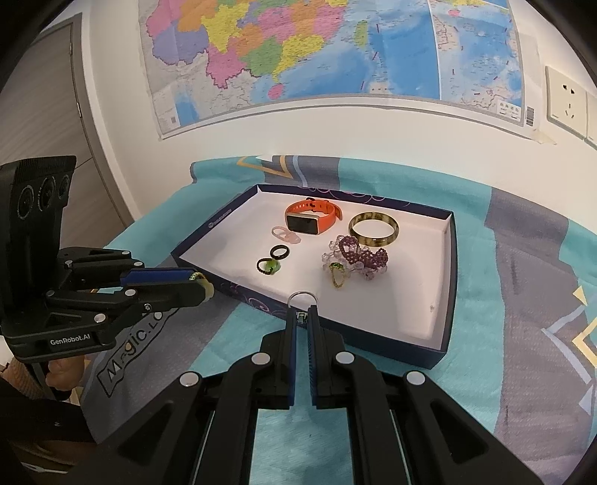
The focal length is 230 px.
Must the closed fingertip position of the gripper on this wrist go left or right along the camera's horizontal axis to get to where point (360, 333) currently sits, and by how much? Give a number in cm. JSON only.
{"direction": "right", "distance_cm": 4.1}

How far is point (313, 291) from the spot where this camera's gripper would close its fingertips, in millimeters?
88

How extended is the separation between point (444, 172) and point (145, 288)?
386 mm

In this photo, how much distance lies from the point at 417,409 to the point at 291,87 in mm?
433

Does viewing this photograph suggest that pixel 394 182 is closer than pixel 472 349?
No

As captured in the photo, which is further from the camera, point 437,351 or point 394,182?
point 394,182

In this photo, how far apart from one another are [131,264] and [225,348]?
10.7cm

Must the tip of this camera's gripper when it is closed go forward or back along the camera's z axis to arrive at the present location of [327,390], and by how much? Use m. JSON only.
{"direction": "back", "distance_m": 0.061}

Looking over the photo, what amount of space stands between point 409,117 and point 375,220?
170mm

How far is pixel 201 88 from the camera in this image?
39.4 cm

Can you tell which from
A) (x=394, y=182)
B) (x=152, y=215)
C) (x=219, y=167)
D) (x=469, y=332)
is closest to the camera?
(x=469, y=332)

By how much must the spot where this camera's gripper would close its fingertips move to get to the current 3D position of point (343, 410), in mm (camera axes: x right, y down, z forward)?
(29, 70, 2)

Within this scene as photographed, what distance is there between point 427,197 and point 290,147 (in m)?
0.265

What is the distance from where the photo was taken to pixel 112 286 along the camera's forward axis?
130 mm

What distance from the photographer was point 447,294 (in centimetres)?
16.8

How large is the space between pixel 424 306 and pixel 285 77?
0.403 metres

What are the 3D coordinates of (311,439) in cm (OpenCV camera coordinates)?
(0.8, 12.2, 11.8)

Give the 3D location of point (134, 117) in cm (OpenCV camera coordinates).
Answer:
(-65.2, -55.4, 59.7)

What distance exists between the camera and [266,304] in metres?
0.191

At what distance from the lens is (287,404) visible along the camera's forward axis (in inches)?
2.62

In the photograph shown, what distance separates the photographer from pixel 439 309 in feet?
0.567

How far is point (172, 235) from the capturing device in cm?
34.8

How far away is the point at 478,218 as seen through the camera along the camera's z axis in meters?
0.265

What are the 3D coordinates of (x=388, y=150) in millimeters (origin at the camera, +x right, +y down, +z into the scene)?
(140, -169, 314)

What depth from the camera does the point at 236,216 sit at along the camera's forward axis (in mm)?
327

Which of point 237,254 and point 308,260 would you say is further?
point 237,254

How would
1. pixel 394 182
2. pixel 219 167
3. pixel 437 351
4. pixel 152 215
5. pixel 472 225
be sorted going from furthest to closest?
pixel 219 167 → pixel 152 215 → pixel 394 182 → pixel 472 225 → pixel 437 351
